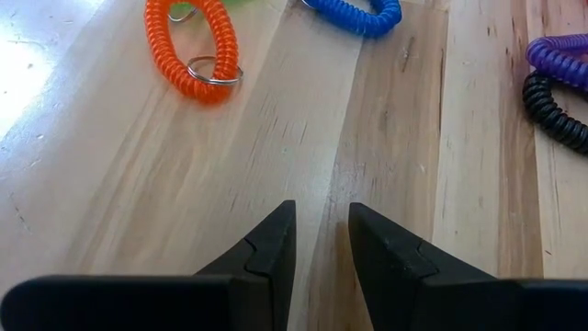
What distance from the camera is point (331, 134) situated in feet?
0.436

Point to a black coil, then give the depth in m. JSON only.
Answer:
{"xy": [553, 108], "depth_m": 0.134}

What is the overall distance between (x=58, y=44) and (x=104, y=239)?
10.2 cm

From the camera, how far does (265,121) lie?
13.3 centimetres

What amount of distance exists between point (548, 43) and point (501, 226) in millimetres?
97

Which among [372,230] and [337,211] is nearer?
[372,230]

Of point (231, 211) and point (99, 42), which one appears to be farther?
point (99, 42)

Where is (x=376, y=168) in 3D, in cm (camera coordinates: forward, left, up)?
(12.8, -3.5, 0.0)

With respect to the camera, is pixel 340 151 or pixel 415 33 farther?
pixel 415 33

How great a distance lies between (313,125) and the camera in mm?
134

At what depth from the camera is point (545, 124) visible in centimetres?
13.6

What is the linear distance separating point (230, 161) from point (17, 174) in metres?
0.084

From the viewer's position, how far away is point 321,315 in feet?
0.345

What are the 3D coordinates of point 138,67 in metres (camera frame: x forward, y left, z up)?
(0.140, 0.075, 0.047)

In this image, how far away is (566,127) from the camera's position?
0.432 feet

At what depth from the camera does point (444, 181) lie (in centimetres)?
12.7

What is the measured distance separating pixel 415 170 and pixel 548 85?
79 millimetres

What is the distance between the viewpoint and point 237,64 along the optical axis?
14.4 cm
